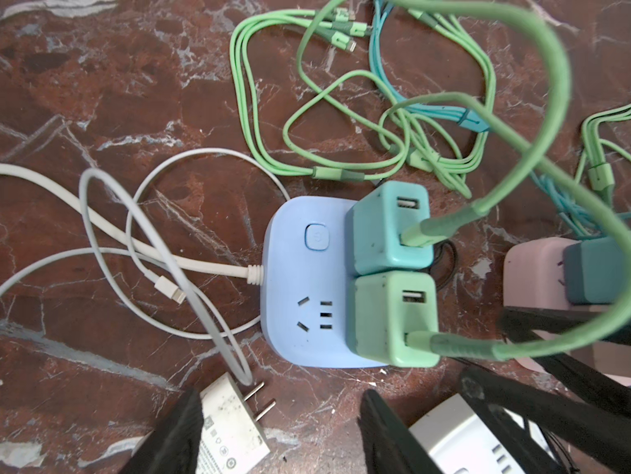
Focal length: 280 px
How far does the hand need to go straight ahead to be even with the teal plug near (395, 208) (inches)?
2.7in

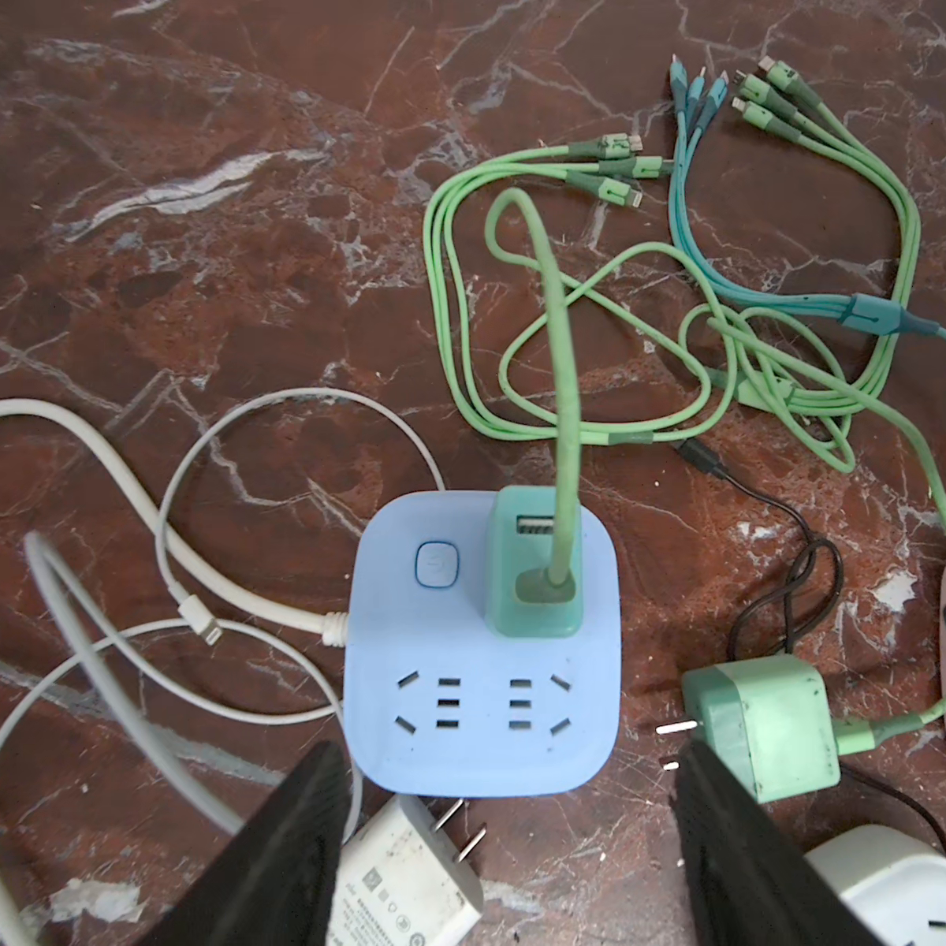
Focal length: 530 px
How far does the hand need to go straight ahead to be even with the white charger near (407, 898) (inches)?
1.5in

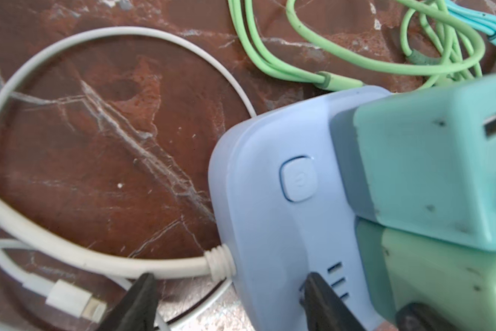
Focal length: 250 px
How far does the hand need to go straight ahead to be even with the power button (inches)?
0.7in

